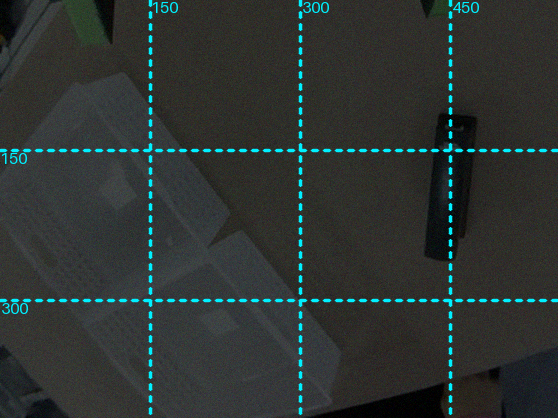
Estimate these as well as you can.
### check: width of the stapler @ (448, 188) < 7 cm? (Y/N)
Y.

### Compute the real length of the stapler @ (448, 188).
Approximately 12.1 cm.

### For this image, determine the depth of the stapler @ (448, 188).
Approximately 43.4 cm.

